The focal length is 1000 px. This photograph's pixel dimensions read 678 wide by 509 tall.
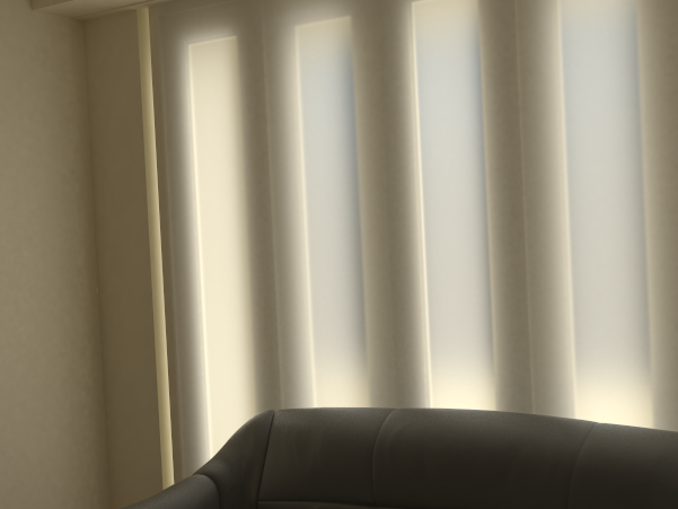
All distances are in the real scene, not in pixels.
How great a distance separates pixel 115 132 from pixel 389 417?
1.97 meters

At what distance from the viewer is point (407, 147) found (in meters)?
3.74

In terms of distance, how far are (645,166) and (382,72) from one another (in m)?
1.06

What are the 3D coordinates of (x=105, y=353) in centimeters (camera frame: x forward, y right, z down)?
(470, -110, 47)

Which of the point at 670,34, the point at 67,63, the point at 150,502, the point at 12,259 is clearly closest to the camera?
the point at 670,34

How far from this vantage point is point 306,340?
159 inches

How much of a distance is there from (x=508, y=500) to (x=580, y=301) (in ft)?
2.39

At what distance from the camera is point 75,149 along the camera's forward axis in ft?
15.1

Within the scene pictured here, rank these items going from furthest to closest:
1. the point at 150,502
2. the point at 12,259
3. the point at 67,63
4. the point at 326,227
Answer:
the point at 67,63, the point at 12,259, the point at 326,227, the point at 150,502

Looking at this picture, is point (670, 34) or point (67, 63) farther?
point (67, 63)

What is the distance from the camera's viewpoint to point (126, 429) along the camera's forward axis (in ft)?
15.3

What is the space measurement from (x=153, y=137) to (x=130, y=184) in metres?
0.24

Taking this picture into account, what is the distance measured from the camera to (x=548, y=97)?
3.44 m

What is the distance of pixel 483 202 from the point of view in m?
3.59

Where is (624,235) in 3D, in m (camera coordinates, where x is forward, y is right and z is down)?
(3.32, 0.94, -0.06)

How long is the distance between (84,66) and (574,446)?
2.89 metres

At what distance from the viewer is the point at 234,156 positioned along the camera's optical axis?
4.20 meters

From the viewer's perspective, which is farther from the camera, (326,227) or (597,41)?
(326,227)

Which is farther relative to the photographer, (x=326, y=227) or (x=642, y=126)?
(x=326, y=227)

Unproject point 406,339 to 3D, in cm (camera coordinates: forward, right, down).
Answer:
(379, 26, 32)

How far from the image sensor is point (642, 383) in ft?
10.9

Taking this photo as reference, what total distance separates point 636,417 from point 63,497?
8.48ft

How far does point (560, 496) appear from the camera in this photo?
3.04 meters
